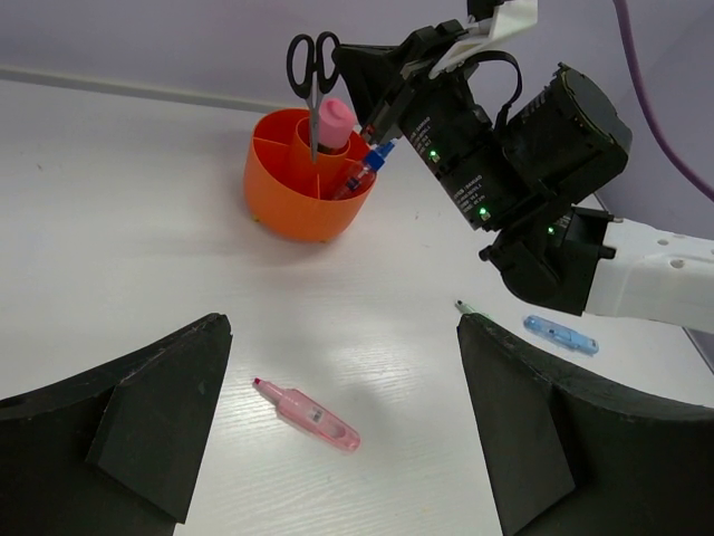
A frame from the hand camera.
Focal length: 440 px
**Question:** Does the claw lie to the right of the scissors at (314, 67) here?
A) No
B) Yes
**Answer:** B

**Question:** Does the straight-line distance between the gripper's fingertips and the pen at (363, 173) exceed 22 centimetres?
A) Yes
B) No
**Answer:** A

**Question:** With the scissors at (314, 67) as the fixed target, is the pen at (363, 173) moved down or up in the image?
A) down
B) up
**Answer:** B

